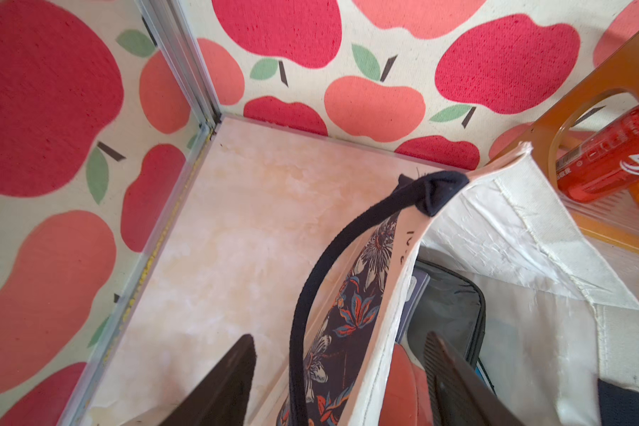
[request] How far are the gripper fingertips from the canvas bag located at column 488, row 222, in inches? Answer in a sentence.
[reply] The distance from the fingertips to the canvas bag located at column 488, row 222 is 7.7 inches.
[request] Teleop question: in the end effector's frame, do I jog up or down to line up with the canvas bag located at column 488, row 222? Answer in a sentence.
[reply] In the gripper's own frame, pointing straight at the canvas bag located at column 488, row 222 requires the gripper to move down.
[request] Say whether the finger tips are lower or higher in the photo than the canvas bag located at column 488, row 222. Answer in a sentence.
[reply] The finger tips are lower in the photo.
